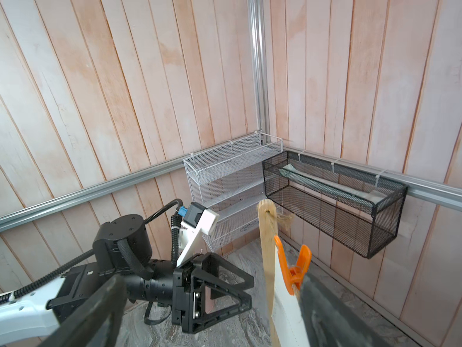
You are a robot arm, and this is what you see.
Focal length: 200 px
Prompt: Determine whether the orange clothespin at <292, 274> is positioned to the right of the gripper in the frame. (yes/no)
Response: yes

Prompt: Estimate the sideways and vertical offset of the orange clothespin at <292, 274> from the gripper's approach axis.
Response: 85 millimeters right; 100 millimeters down

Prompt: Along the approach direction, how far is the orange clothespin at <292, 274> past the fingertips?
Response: roughly 85 millimeters

